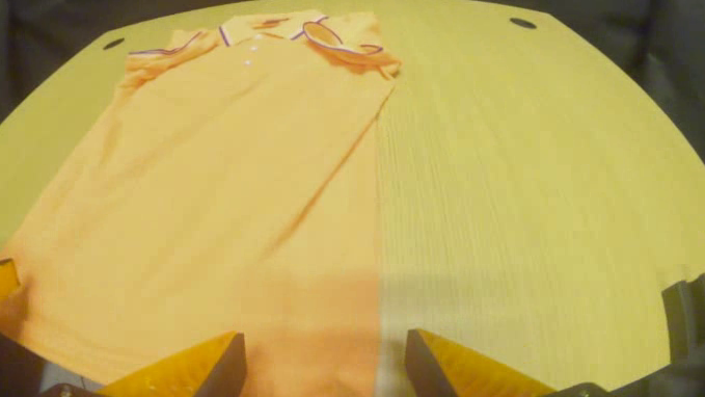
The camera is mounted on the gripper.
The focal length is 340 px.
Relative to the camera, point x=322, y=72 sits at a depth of 337 millimeters.
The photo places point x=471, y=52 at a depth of 385 millimeters.
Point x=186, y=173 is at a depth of 245 millimeters.
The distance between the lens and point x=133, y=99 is 320 millimeters.
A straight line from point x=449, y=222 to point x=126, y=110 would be 361 millimeters long.
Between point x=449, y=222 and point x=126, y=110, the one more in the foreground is point x=449, y=222.
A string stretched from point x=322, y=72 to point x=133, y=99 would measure 232 millimeters.
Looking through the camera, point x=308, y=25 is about 369 millimeters away.
